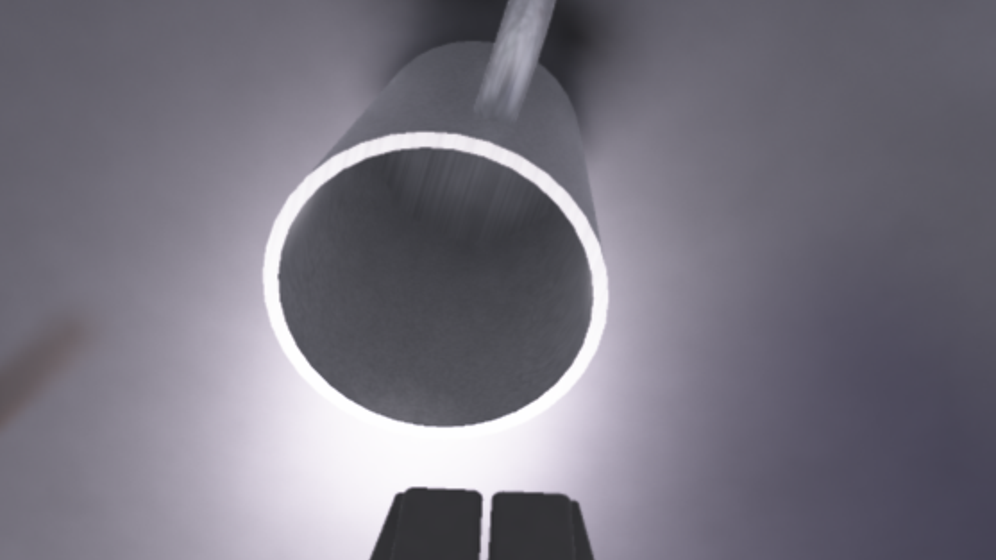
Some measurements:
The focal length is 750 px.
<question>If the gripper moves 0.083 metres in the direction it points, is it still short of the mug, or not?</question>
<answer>Yes.</answer>
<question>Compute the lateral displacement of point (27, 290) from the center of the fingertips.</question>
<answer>0.190 metres to the left.</answer>
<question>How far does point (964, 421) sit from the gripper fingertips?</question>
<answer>About 0.288 metres.</answer>
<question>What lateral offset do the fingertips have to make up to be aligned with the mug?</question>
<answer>0.022 metres to the left.</answer>
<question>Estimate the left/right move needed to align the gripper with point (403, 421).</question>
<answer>0.023 metres to the left.</answer>
